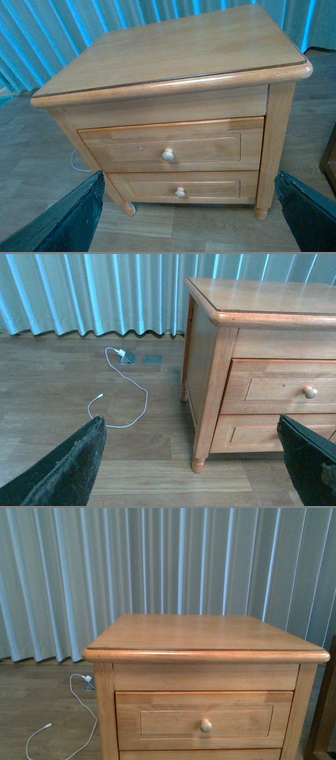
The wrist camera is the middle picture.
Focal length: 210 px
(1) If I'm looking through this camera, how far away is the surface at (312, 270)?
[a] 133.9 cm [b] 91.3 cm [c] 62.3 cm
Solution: a
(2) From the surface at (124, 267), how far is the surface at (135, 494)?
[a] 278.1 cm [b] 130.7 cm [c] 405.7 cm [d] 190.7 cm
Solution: b
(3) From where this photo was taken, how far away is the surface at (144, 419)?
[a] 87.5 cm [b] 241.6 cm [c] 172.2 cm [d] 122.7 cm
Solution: a
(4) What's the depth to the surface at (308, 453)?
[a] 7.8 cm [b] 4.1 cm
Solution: a
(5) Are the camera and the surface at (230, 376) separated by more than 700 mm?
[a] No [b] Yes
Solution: a
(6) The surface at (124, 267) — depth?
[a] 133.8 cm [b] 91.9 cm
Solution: a
